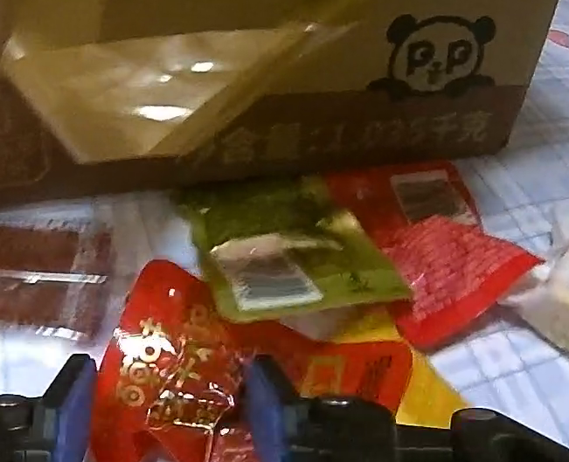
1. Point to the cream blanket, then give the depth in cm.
Cream blanket not found.
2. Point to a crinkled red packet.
(174, 378)
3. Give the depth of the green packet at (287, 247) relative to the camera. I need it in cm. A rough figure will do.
19 centimeters.
